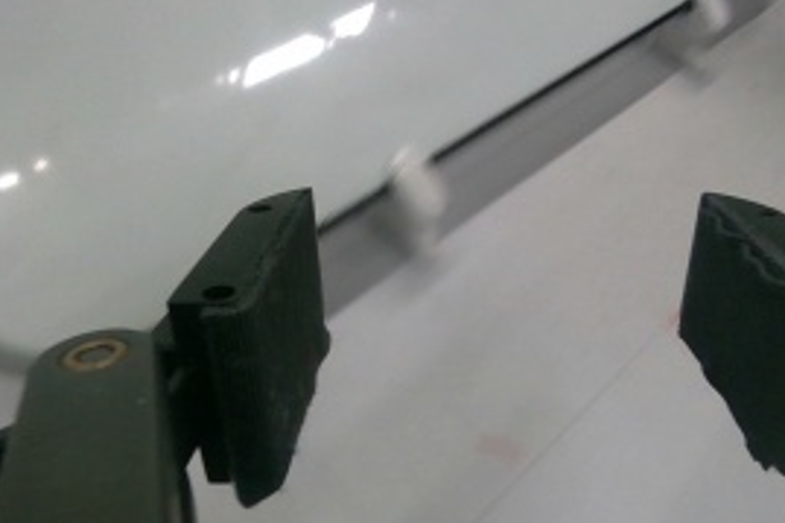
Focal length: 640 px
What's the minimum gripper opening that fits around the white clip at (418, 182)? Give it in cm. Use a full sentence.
In reality, the white clip at (418, 182) is 1.7 centimeters wide.
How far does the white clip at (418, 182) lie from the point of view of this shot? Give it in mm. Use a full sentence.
The z-distance from the camera to the white clip at (418, 182) is 190 millimeters.
